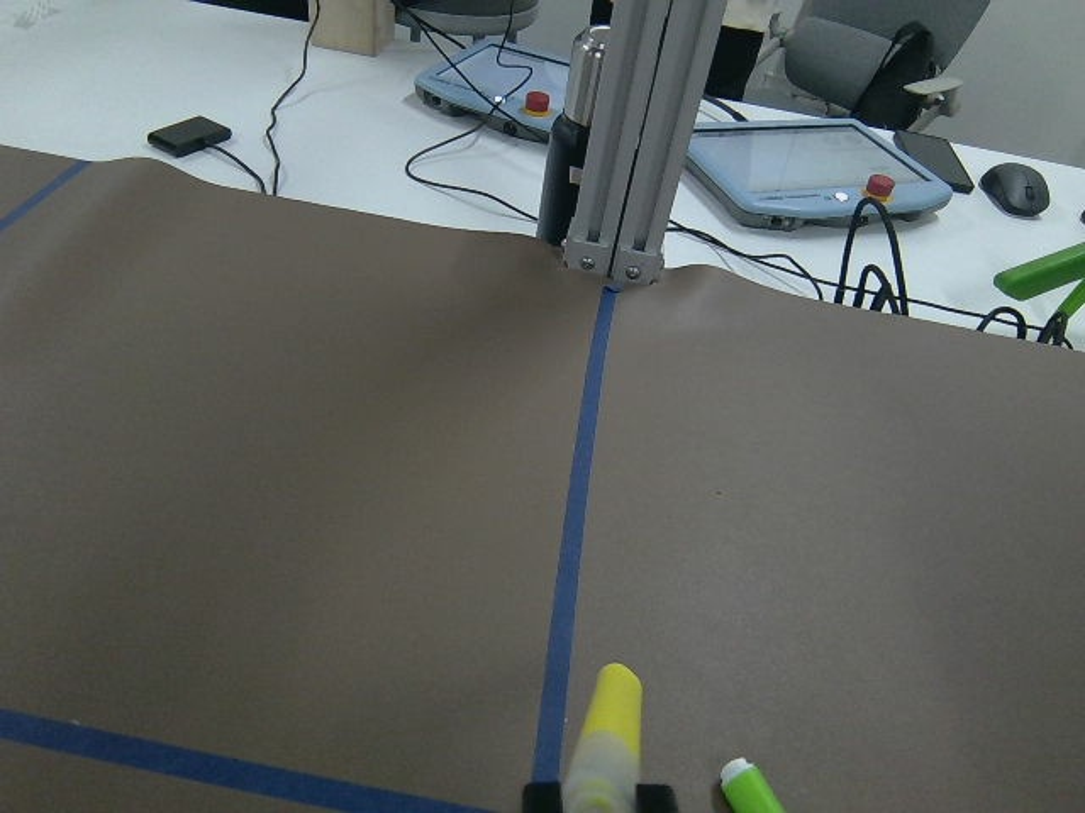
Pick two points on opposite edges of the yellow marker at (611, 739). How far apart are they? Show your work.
Actual size ~ 1.3 cm
Edge pixels: (580, 737), (639, 741)
Apparent size = sqrt((639 - 580)**2 + (741 - 737)**2) = 59 px
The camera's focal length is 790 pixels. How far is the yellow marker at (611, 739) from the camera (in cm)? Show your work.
Distance = focal length * actual size / apparent size = 790 * 1.3 / 59 = 17.4 cm
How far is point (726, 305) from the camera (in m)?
0.55
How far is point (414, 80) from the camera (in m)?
1.00
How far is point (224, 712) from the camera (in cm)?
29.7
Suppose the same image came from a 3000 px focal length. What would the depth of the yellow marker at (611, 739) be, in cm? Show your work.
Distance = focal length * actual size / apparent size = 3000 * 1.3 / 59 = 66.1 cm
